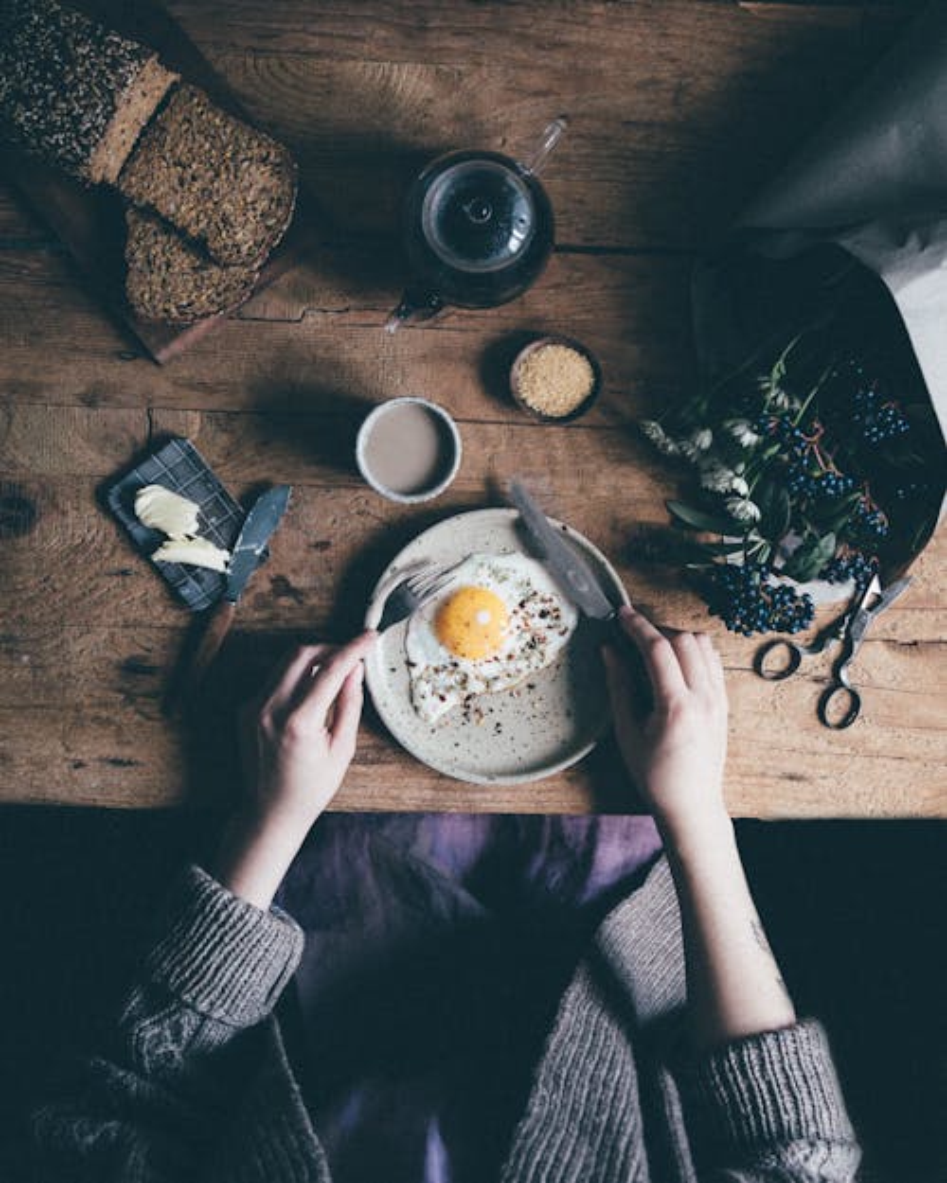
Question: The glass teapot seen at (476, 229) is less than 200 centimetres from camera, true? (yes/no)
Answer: Yes

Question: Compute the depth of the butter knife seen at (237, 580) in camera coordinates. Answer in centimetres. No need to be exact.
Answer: Looks like 99 centimetres.

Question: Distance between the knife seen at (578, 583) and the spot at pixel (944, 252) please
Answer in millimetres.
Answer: Just about 347 millimetres.

